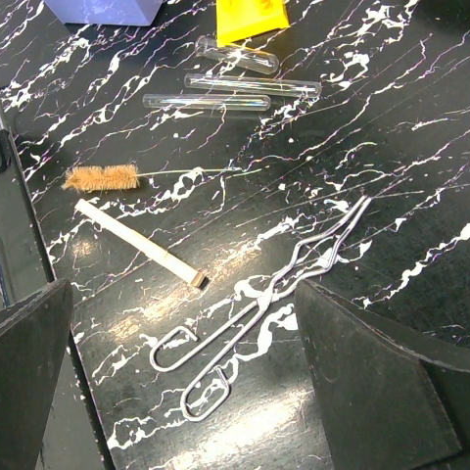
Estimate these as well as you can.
To line the brush located at (118,176) up horizontally with the stick located at (195,278) in the image, which way should it slide, left or right? right
A horizontal scan of the image sees the stick located at (195,278) before the brush located at (118,176). At which edge, left or right, does the scan finish? left
If you pan a magnifier upward starting at the photo's bottom edge, which of the brush located at (118,176) or the stick located at (195,278) does it pass over first? the stick
